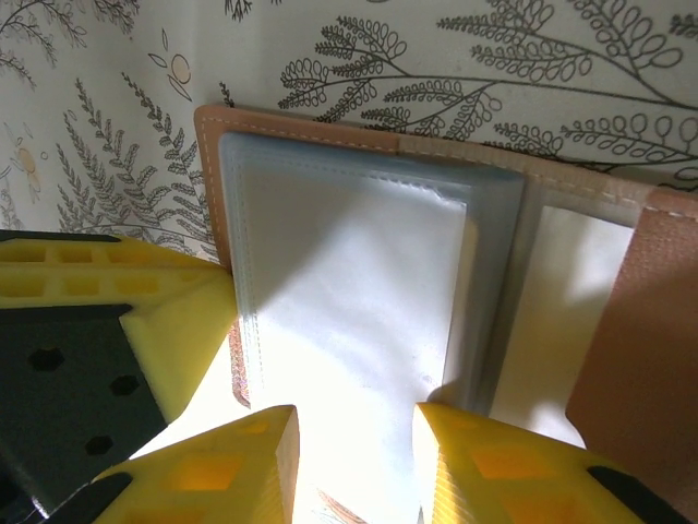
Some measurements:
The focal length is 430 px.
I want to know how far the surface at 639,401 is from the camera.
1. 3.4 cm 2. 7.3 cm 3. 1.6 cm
2

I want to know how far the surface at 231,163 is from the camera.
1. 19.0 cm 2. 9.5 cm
2

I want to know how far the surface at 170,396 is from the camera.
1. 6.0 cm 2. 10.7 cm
2

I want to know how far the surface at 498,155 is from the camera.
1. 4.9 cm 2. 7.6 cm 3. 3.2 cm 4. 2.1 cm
2

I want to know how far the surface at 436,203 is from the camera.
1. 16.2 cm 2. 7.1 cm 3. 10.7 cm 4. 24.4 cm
2

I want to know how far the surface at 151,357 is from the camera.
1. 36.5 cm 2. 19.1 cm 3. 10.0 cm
3

